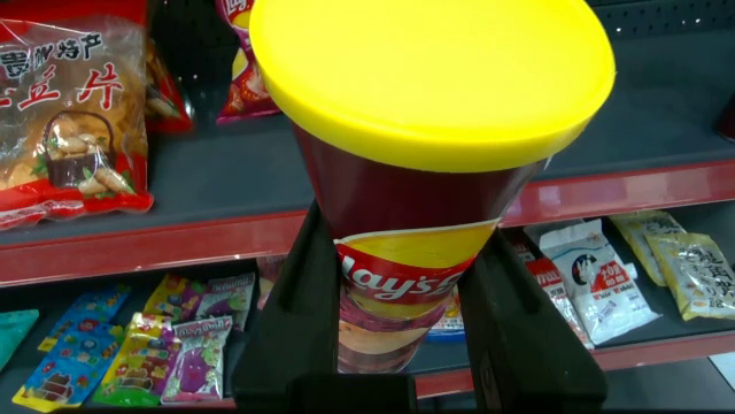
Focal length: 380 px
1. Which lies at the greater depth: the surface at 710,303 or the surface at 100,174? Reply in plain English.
Farther: the surface at 710,303
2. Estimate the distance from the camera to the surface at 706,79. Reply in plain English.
That's 45.1 cm.
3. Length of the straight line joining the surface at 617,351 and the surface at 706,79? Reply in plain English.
I get 44.8 cm.
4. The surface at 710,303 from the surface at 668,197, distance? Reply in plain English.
Close to 51.0 cm.
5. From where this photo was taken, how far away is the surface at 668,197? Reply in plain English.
Estimated at 33.1 cm.
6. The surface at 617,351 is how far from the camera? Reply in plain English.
That's 64.5 cm.
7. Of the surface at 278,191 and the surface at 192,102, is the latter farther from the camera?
yes
